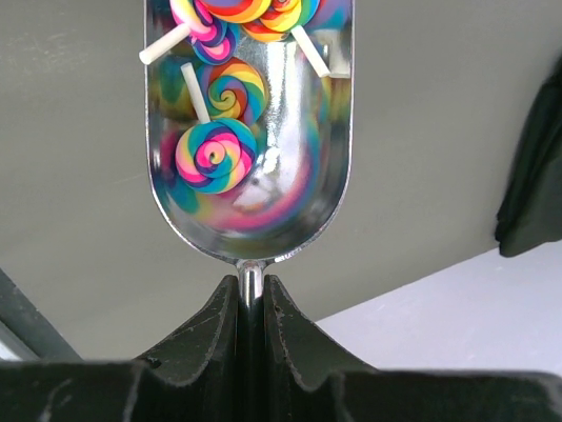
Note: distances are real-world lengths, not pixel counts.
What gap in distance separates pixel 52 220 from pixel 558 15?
41.3 centimetres

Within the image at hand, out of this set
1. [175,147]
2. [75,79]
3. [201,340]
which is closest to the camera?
[201,340]

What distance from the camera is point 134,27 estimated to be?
0.23 m

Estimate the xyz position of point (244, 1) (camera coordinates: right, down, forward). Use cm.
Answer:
(-1.0, -6.0, 11.9)

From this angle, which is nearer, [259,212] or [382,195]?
[259,212]

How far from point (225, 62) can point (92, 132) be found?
157 millimetres

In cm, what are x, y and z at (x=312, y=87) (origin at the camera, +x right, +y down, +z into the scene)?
(1.0, -3.9, 13.3)

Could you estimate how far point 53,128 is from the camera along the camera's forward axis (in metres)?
0.24

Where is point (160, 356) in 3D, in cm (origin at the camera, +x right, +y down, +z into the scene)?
(-2.2, 2.7, 7.3)

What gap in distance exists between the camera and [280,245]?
129mm

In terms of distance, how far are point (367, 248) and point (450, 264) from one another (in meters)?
0.16

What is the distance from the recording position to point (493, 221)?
1.644 feet

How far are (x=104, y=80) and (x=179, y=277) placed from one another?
182 millimetres

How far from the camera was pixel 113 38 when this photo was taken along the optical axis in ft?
0.73

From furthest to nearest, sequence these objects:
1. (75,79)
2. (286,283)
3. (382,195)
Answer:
(286,283) → (382,195) → (75,79)

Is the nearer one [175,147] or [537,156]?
[175,147]

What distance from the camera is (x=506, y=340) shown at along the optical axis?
48.9 centimetres

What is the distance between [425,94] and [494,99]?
0.257 ft

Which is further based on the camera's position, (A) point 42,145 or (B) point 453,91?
(B) point 453,91

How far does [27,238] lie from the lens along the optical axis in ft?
0.91

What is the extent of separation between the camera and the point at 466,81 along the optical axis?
1.126 ft

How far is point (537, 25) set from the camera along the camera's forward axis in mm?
336

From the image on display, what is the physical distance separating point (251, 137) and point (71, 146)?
173mm
